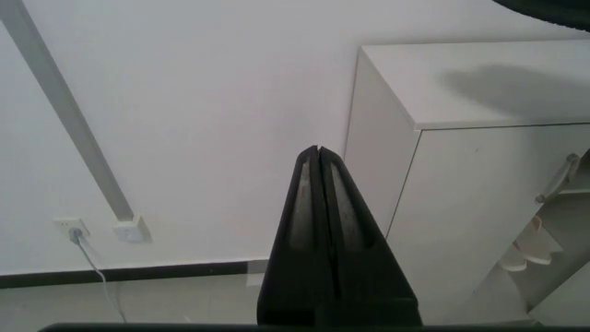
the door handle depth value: 40 cm
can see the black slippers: no
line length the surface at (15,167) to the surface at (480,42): 96 cm
